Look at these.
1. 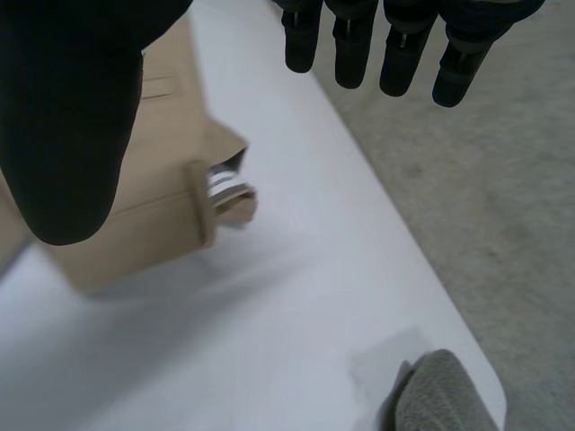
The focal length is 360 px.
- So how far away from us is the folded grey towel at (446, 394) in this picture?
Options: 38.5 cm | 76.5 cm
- 38.5 cm
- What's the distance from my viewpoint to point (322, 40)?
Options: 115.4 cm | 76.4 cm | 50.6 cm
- 76.4 cm
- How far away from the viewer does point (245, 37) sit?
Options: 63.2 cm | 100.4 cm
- 63.2 cm
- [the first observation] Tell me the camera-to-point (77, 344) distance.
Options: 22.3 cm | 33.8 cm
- 22.3 cm
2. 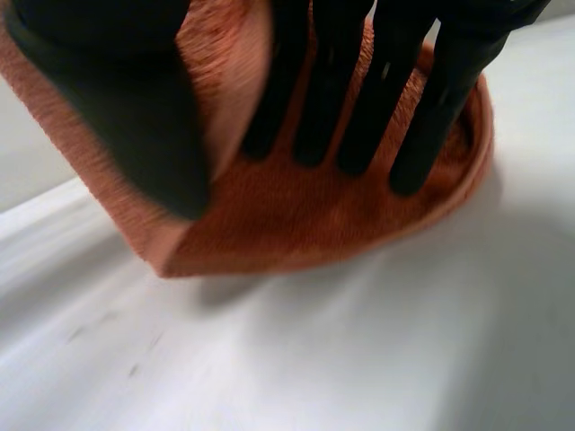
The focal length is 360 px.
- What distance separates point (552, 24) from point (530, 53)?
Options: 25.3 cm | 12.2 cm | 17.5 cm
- 17.5 cm
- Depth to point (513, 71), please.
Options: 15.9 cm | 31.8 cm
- 31.8 cm
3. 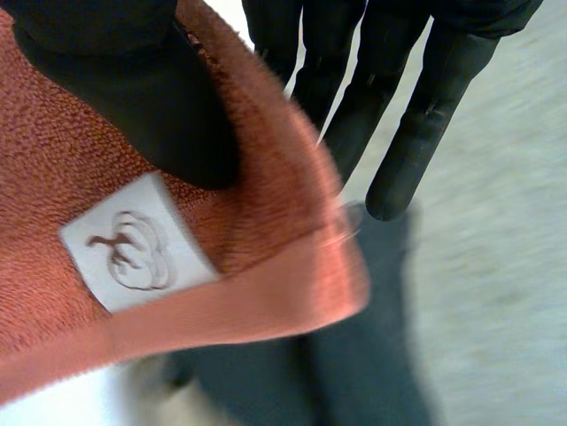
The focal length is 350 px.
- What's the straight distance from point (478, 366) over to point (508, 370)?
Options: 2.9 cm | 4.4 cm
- 4.4 cm
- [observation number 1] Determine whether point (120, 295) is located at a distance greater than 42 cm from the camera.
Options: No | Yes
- No
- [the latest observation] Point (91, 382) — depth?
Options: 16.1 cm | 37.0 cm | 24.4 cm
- 24.4 cm
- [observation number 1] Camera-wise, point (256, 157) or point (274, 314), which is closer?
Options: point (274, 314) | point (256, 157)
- point (274, 314)
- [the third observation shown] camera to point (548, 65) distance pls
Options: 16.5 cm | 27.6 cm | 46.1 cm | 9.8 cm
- 46.1 cm
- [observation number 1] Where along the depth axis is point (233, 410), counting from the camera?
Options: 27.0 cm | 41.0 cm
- 27.0 cm
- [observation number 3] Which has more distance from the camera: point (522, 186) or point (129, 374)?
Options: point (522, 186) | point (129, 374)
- point (522, 186)
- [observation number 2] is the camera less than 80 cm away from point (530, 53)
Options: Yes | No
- Yes
